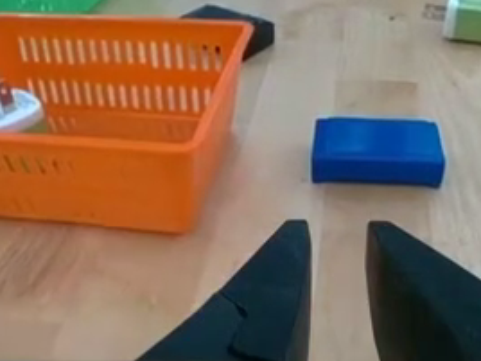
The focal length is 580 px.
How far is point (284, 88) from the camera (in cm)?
35.5
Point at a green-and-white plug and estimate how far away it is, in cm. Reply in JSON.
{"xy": [474, 15], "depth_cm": 38.3}
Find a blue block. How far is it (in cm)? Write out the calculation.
Location: (379, 151)
Opposite edges: (313, 148), (444, 154)
Size in the image = √((444 - 313)² + (154 - 148)²) = 131 px
Real size ≈ 6.1 cm
Depth = focal length × real size / size in the image = 580 × 6.1 / 131 = 27.0 cm
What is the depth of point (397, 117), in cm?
32.6
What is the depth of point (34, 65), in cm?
32.6
